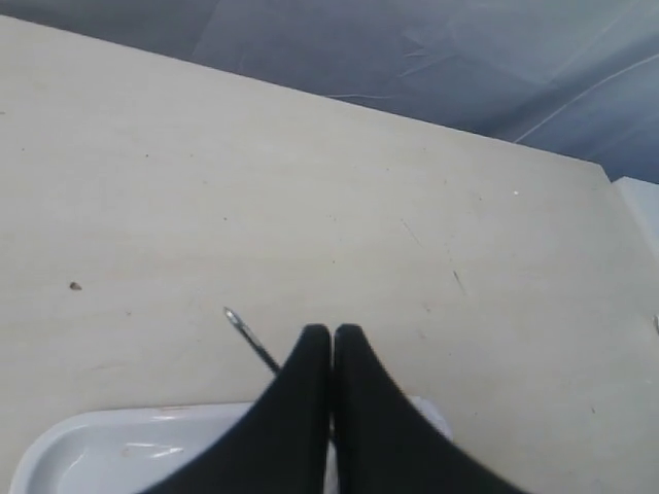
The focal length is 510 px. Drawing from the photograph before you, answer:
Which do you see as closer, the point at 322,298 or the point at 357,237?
the point at 322,298

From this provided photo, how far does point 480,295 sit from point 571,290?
0.518 ft

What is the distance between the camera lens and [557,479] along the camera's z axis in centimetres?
39.8

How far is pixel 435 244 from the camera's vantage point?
0.460m

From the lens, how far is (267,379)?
302mm

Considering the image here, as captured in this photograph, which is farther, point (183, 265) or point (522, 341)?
point (522, 341)

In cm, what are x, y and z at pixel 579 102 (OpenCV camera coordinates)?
(39.1, -19.1, 79.9)

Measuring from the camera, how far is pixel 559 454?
41.4 centimetres

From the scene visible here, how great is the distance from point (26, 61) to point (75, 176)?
8.4 centimetres

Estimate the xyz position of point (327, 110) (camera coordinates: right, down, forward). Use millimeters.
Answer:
(-1, -106, 471)

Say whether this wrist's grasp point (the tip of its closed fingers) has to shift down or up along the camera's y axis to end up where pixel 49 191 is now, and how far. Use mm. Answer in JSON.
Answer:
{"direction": "up", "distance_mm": 50}

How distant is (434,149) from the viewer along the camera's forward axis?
54.3 centimetres

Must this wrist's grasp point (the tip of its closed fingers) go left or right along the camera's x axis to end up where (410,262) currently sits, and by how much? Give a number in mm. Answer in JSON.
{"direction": "right", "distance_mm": 68}

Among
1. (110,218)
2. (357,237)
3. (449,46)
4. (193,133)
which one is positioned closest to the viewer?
(110,218)

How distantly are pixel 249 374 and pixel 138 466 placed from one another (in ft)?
0.251

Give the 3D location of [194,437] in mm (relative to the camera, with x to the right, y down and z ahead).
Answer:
(-68, 108, 259)

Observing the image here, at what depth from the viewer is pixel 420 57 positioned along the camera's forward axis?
0.645 metres

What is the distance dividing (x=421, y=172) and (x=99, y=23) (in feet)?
1.161

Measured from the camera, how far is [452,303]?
0.433 m

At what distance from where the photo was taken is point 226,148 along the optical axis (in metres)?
0.374

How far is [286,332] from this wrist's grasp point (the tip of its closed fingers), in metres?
0.212

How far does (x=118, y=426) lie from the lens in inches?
9.44

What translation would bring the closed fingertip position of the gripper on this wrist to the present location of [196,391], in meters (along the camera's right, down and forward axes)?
(-0.073, 0.058, 0.156)

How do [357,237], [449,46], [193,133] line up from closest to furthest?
[193,133] → [357,237] → [449,46]

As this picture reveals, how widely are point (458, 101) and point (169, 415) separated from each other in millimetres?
616

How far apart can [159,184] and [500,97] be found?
0.579 meters

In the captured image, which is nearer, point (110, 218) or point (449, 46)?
point (110, 218)
